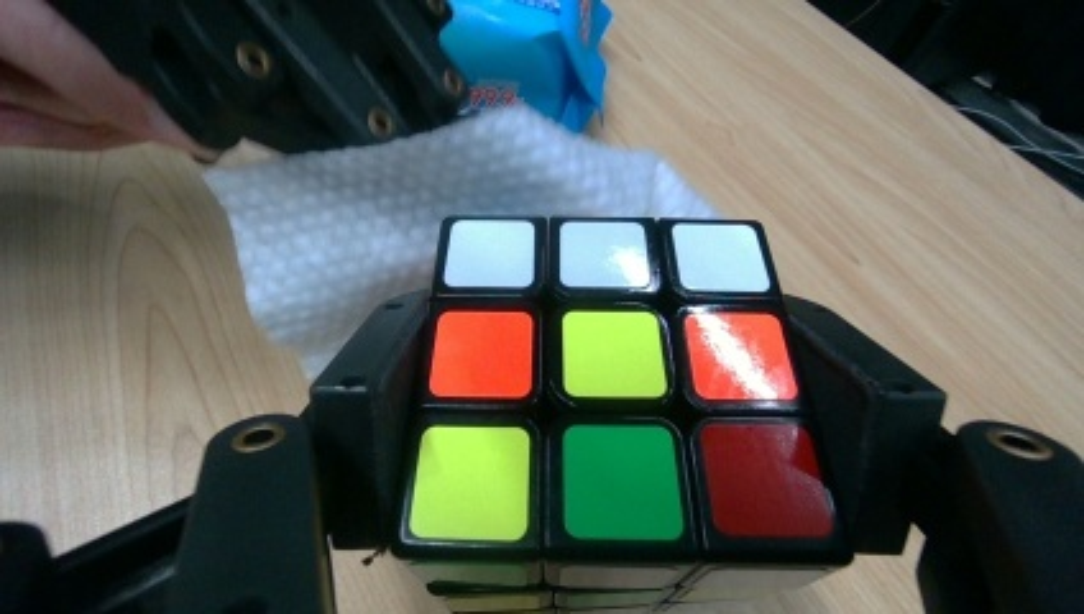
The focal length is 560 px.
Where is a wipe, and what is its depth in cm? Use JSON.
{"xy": [336, 213], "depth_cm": 10.8}
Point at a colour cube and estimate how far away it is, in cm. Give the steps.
Position in the image: (619, 479)
Edge pixels: (412, 414), (814, 414)
Apparent span = 814 − 412 = 402 px
Real span ≈ 4.9 cm
Depth = focal length × real span / apparent span = 560 × 4.9 / 402 = 6.8 cm
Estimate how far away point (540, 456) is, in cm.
6.5
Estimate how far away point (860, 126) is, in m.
0.342
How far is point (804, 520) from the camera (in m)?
0.060
